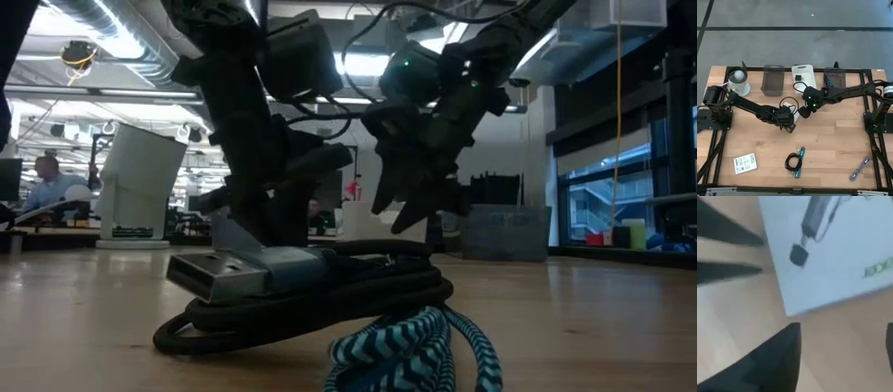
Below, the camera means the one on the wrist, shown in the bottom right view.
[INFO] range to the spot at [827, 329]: 17 cm
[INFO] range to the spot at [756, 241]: 19 cm
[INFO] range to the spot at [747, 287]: 21 cm
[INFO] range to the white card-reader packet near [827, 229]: 15 cm
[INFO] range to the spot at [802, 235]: 16 cm
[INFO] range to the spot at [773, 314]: 20 cm
